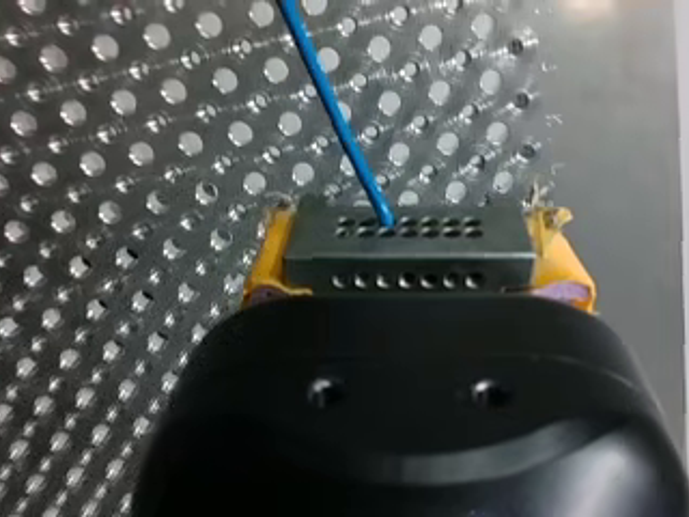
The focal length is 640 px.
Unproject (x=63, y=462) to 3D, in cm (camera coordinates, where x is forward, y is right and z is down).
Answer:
(31.7, -13.3, 9.7)

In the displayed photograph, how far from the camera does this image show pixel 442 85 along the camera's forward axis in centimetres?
25.1

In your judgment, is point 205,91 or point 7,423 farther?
point 7,423

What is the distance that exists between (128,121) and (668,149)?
21.7 centimetres

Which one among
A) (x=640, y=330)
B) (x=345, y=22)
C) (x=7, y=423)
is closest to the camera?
(x=345, y=22)

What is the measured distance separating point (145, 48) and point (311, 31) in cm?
6.2

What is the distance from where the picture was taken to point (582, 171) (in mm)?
261

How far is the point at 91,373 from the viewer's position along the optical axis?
0.300m

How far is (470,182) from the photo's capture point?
26.4 cm

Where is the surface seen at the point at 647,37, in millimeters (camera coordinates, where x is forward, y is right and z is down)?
(242, 116, -85)

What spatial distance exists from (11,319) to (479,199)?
0.208m

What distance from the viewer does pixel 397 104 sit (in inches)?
9.99

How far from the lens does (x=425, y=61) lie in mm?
248

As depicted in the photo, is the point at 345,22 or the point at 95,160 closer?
the point at 345,22

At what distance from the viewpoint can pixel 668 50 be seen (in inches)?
9.60

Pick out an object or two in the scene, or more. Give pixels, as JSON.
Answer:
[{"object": "connector", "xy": [414, 238]}, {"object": "blue cable", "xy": [332, 115]}]

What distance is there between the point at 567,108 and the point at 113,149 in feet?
0.593

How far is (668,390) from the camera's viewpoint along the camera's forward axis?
0.977ft
